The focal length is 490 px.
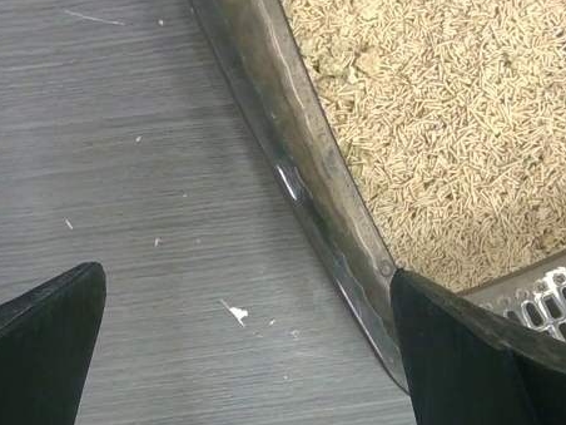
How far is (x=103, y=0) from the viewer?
294 mm

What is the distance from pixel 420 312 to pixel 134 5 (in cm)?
26.1

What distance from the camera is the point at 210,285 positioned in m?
0.310

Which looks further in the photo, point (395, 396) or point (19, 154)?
point (395, 396)

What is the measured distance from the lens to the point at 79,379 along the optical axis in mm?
124

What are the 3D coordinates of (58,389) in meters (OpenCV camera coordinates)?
(-0.053, 0.041, 0.110)

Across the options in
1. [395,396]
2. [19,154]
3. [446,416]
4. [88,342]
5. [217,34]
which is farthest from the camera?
[395,396]

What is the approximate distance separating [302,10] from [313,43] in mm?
19

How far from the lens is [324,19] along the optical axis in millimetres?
287

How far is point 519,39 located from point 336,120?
0.122 metres

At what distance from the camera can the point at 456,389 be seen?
0.103 meters

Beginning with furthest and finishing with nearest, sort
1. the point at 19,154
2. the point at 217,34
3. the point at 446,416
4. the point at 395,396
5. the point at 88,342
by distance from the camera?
the point at 395,396
the point at 19,154
the point at 217,34
the point at 88,342
the point at 446,416

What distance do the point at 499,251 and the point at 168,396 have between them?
231mm

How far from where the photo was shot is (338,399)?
32.2 centimetres

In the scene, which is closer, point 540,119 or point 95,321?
point 95,321

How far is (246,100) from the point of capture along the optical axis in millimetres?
242

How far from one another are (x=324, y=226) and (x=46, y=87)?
0.193 metres

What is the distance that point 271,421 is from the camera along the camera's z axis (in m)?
0.319

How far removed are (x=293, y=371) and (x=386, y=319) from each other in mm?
100

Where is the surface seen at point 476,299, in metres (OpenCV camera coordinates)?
(0.097, 0.044, 0.252)

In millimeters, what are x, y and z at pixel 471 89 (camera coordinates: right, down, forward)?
(113, -74, 301)

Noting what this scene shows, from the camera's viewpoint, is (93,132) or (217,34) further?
(93,132)

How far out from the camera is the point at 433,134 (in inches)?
11.91
